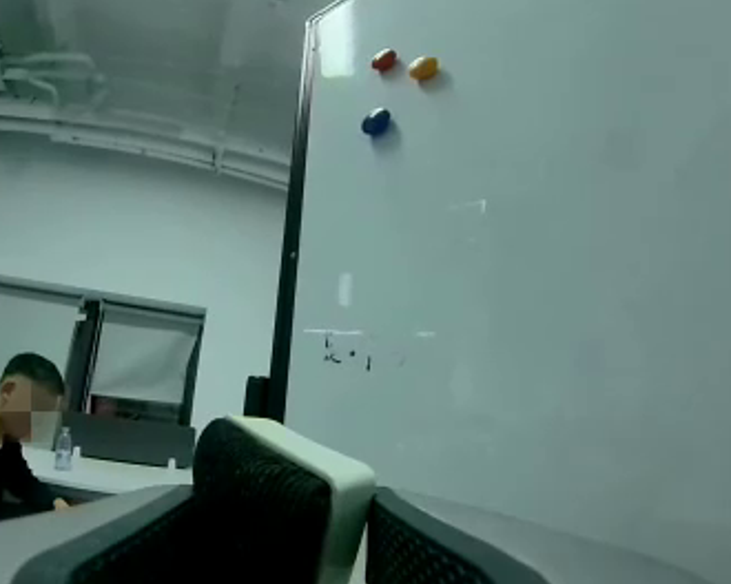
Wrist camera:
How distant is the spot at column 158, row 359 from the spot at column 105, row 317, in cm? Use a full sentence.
The spot at column 105, row 317 and the spot at column 158, row 359 are 45.8 centimeters apart.

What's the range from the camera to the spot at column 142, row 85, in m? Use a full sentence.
Looking through the camera, the spot at column 142, row 85 is about 1.913 meters away.

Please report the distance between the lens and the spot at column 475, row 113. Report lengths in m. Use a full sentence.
The depth of the spot at column 475, row 113 is 0.259 meters.

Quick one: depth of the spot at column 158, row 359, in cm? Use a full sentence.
The spot at column 158, row 359 has a depth from the camera of 187.3 centimeters.

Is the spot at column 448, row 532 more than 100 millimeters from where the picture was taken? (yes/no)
No.

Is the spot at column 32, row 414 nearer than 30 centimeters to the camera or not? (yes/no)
No.

